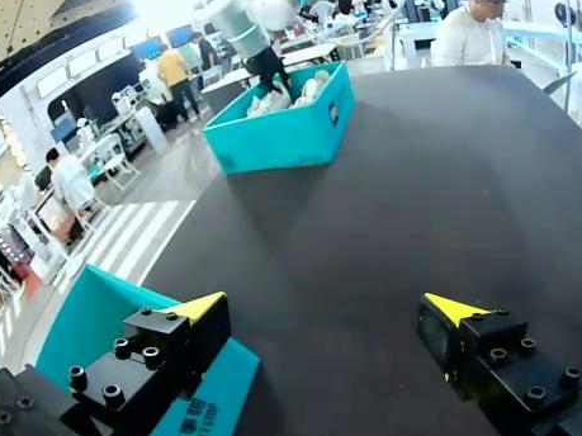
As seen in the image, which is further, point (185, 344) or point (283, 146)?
point (283, 146)

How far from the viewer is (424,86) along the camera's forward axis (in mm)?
707

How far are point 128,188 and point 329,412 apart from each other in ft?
13.387

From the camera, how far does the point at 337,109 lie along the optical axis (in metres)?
0.613

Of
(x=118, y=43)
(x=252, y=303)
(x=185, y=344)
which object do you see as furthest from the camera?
(x=118, y=43)

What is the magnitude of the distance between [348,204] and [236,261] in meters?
0.215

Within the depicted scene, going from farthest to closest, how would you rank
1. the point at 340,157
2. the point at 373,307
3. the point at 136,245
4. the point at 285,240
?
the point at 136,245 > the point at 340,157 > the point at 285,240 > the point at 373,307

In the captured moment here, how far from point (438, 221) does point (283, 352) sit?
286 millimetres

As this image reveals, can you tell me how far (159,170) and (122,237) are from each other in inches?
51.37

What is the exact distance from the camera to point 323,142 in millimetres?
532

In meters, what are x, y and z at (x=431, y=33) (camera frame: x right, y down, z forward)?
(1.007, -1.365, 1.434)

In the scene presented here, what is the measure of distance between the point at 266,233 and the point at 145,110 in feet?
14.465

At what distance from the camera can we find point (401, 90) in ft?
2.410

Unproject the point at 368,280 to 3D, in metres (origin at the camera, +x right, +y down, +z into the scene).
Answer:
(0.100, 0.084, 0.337)

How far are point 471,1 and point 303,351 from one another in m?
1.485

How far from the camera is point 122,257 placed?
2136 mm

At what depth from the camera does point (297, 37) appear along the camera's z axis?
9.586ft

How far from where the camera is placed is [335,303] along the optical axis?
331 mm

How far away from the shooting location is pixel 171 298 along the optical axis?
438 millimetres

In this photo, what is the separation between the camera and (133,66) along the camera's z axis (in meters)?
4.773

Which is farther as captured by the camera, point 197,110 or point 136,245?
point 197,110

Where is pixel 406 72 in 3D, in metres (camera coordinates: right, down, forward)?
(0.430, -0.554, 0.847)

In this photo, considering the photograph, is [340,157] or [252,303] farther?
[340,157]
